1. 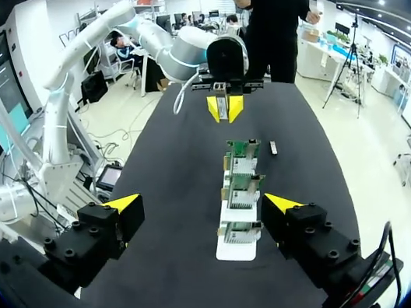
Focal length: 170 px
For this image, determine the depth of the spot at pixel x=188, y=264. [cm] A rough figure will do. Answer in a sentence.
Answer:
The camera is separated from the spot at pixel x=188, y=264 by 29 centimetres.
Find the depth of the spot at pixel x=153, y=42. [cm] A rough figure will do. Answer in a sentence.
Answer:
The spot at pixel x=153, y=42 appears at a camera distance of 43 centimetres.
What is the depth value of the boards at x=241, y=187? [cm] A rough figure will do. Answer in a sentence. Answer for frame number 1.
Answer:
The distance from the camera to the boards at x=241, y=187 is 26 centimetres.
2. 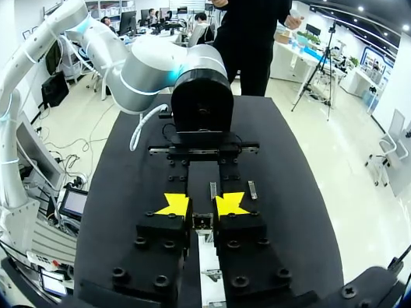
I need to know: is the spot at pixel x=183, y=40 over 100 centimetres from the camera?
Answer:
yes
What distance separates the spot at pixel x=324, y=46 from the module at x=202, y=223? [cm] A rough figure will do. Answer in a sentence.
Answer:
The spot at pixel x=324, y=46 and the module at x=202, y=223 sit about 643 centimetres from each other.
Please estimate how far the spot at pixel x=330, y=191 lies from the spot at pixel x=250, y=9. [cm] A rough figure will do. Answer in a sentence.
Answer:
In the real scene, the spot at pixel x=330, y=191 and the spot at pixel x=250, y=9 are separated by 165 centimetres, point to point.
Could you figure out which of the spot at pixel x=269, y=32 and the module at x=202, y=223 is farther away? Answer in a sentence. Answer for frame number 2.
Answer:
Given the spot at pixel x=269, y=32 and the module at x=202, y=223, the farther one from the lens is the spot at pixel x=269, y=32.
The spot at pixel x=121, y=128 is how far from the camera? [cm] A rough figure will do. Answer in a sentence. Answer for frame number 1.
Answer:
The estimated depth of the spot at pixel x=121, y=128 from the camera is 191 centimetres.
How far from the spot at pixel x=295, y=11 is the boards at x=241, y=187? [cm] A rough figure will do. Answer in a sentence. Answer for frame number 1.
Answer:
The real-world distance between the boards at x=241, y=187 and the spot at pixel x=295, y=11 is approximately 106 centimetres.
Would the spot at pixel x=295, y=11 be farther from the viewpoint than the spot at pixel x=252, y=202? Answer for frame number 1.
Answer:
yes
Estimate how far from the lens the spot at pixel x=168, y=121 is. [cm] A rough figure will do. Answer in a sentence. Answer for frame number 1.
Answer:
From where the picture was taken, the spot at pixel x=168, y=121 is about 60 centimetres away.
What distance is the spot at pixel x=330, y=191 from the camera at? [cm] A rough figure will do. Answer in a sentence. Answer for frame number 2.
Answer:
The camera sees the spot at pixel x=330, y=191 at a depth of 124 centimetres.
